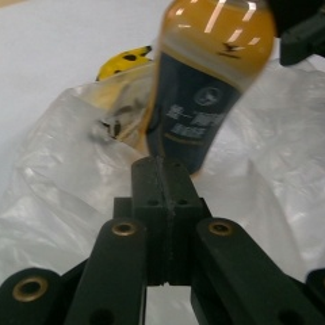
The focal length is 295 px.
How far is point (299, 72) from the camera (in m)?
0.40
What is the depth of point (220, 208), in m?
0.23
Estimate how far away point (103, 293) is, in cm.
5.3
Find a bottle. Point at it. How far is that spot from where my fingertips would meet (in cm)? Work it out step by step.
Where the fingertips would meet: pixel (152, 182), depth ≈ 11.4 cm
Bottle: pixel (209, 75), depth ≈ 14.5 cm
Ahead = object depth - fingertip depth = 14.5 - 11.4 = 3.1 cm
Right of the fingertips ≈ 3.1 cm
Down from the fingertips ≈ -5.1 cm
Straight-line distance = sqrt(ahead^2 + right^2 + down^2) = sqrt(3.1^2 + 3.1^2 + (-5.1)^2) = 6.7 cm
